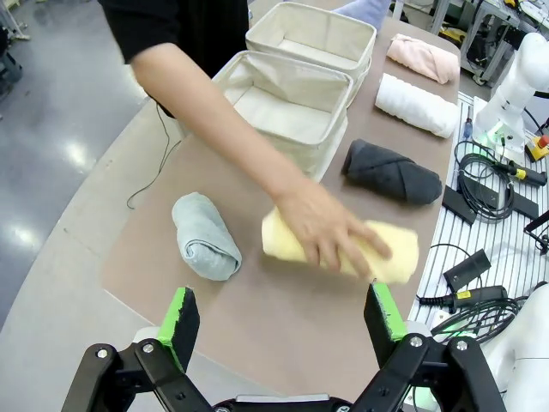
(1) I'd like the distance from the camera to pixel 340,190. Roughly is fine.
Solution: 64 centimeters from the camera.
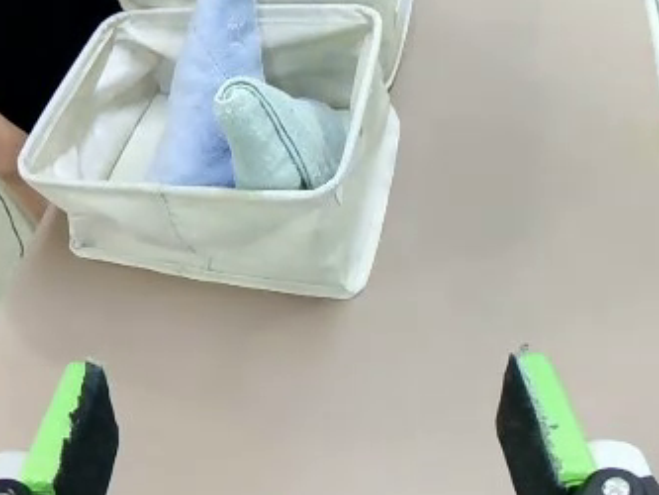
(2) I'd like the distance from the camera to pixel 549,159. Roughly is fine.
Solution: 65 centimeters from the camera.
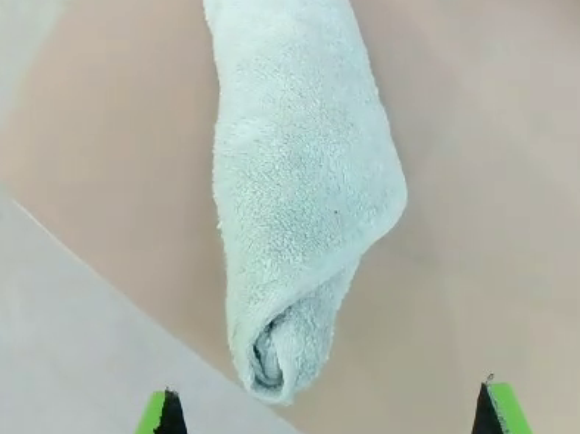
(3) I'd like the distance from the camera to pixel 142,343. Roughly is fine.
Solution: 134 centimeters from the camera.
